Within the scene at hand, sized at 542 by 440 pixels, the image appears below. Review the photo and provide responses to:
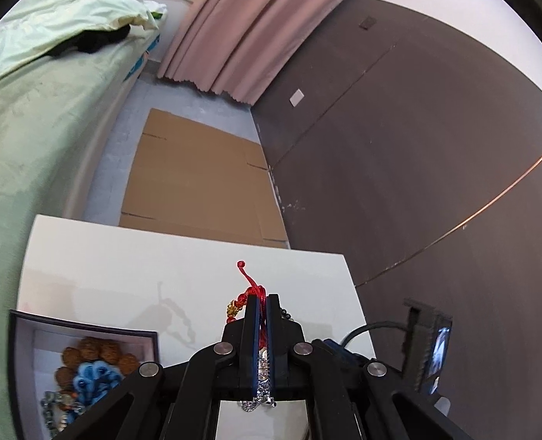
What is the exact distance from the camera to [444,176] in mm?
570

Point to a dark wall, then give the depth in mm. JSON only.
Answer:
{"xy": [414, 145], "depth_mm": 663}

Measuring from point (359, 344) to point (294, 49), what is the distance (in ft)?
5.235

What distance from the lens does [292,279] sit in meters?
0.310

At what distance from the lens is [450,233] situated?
1.753 ft

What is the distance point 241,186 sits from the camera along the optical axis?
108.8cm

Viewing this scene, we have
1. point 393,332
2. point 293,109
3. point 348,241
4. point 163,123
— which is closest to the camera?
point 393,332

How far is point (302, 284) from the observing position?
0.314 m

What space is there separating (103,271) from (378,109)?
0.969 metres

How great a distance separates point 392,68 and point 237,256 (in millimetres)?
983

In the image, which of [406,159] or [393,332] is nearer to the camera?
[393,332]

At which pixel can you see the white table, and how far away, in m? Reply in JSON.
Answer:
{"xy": [111, 264], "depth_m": 0.181}

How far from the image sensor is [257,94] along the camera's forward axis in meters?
1.499

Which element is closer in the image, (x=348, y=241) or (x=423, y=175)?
(x=423, y=175)

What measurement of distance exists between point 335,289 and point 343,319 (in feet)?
0.162

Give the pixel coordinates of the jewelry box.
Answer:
(32,358)

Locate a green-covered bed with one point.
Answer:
[6,156]

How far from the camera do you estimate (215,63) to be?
120.0 centimetres

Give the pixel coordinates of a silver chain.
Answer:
(263, 381)

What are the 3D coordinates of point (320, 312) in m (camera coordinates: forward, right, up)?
(0.305, 0.069, -0.125)

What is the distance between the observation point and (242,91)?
4.754 ft

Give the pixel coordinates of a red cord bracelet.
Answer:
(260, 292)

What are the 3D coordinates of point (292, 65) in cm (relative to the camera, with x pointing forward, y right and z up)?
(131.4, 15.0, 100.9)
